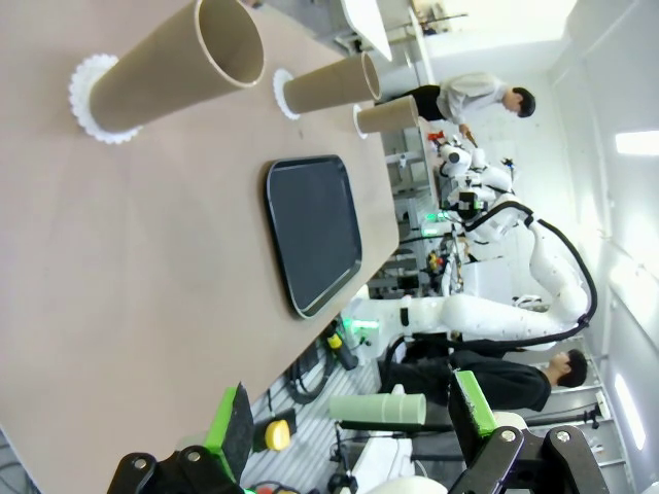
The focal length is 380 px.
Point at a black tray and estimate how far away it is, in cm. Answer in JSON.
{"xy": [310, 205], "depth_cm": 67.5}
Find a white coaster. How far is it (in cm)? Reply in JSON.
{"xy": [93, 69], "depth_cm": 28.2}
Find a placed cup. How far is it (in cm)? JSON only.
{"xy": [348, 81], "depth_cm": 57.7}
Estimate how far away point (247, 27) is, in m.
0.272
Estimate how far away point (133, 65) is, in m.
0.241
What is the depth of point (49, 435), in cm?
21.7
